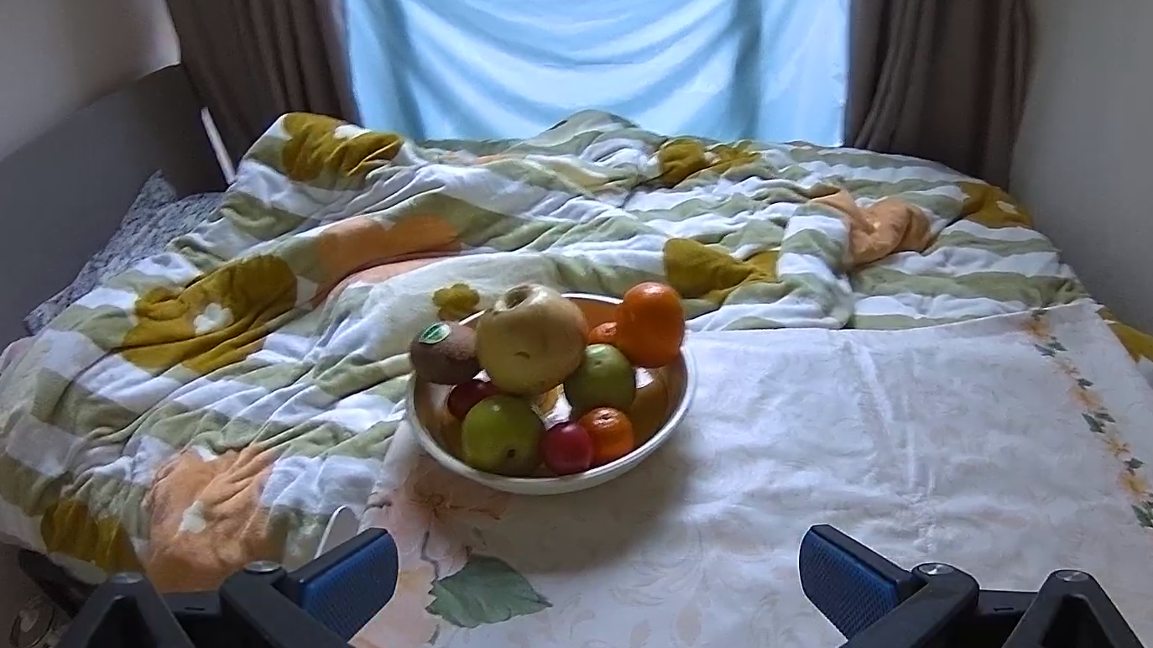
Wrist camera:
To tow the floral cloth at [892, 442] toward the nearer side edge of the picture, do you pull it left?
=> no
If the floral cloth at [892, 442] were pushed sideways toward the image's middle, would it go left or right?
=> left
